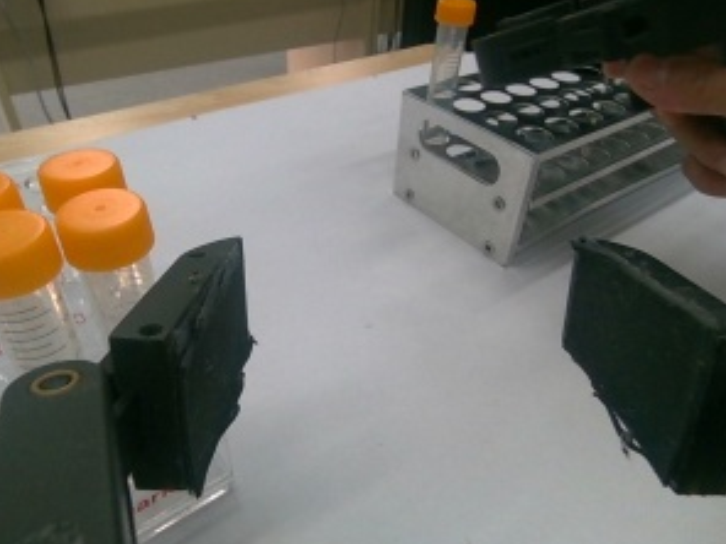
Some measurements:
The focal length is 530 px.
<question>Find the distance between the surface at (x=496, y=454) and the camera.
A. 0.390 meters B. 0.218 meters</question>
<answer>B.</answer>
<question>Taking depth into account, what's the distance between the surface at (x=376, y=349) and the surface at (x=158, y=420)?
A. 0.191 meters B. 0.383 meters</question>
<answer>A.</answer>
<question>Am I right that the surface at (x=597, y=442) is closer to the camera than the surface at (x=454, y=305), or not?
A. No B. Yes</question>
<answer>B.</answer>
<question>How far does the surface at (x=376, y=349) lie from the point of view of this shot?
A. 0.513 meters B. 0.131 meters C. 0.259 meters</question>
<answer>C.</answer>
<question>the depth at the surface at (x=469, y=381)?
A. 0.165 meters B. 0.074 meters C. 0.110 meters D. 0.246 meters</question>
<answer>D.</answer>
<question>What distance separates the surface at (x=545, y=385) from the camera?
A. 0.141 meters B. 0.431 meters C. 0.081 meters D. 0.247 meters</question>
<answer>D.</answer>
